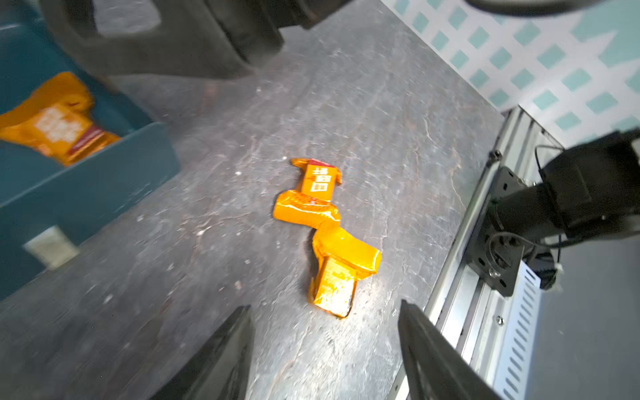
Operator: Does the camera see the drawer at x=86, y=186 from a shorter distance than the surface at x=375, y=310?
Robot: Yes
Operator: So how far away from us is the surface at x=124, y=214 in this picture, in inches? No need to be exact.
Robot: Approximately 7 inches
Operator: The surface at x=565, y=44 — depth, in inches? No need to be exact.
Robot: Approximately 15 inches
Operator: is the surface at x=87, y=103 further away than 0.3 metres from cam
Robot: No
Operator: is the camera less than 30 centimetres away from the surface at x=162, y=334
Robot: Yes
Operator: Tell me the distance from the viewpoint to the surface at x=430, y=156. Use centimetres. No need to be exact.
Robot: Approximately 33 centimetres
